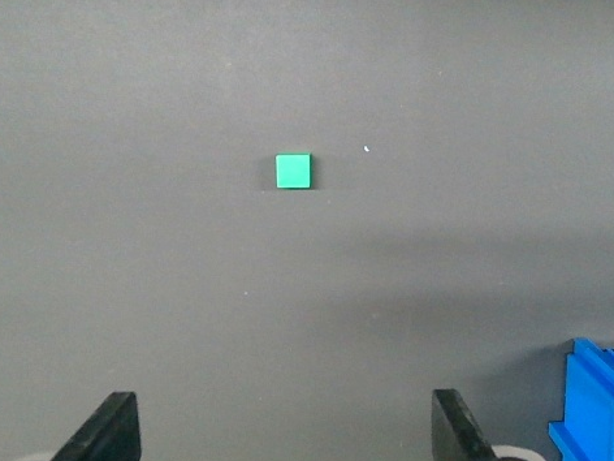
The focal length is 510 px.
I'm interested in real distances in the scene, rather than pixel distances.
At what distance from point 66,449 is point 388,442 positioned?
606mm

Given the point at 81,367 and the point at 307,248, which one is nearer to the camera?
the point at 307,248

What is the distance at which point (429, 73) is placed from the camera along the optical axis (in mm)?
551

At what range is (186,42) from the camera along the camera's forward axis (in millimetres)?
557

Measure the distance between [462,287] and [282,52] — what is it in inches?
13.49

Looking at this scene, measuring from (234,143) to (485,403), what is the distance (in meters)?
0.450

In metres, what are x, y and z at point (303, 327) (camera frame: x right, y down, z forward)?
(-0.004, 0.120, 0.627)

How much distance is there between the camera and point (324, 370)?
2.093 ft

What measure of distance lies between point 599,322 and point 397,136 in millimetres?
338

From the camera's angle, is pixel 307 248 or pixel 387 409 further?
pixel 387 409

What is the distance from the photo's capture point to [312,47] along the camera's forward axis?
55.1cm

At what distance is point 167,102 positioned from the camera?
57.3cm

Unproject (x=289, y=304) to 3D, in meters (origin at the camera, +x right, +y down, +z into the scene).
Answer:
(-0.021, 0.090, 0.620)

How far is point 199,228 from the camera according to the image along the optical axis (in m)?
0.605

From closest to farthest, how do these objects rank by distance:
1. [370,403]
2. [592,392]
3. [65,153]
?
[592,392]
[65,153]
[370,403]

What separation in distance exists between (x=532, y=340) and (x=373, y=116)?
33.7 centimetres

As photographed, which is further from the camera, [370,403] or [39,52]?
[370,403]

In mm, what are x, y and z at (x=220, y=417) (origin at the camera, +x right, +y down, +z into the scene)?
(-113, 245, 661)

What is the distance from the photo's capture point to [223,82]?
0.565 m

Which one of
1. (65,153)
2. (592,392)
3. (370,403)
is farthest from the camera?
(370,403)

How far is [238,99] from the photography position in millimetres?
568

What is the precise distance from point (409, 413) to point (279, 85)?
438 mm

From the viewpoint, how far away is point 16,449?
68.9 cm
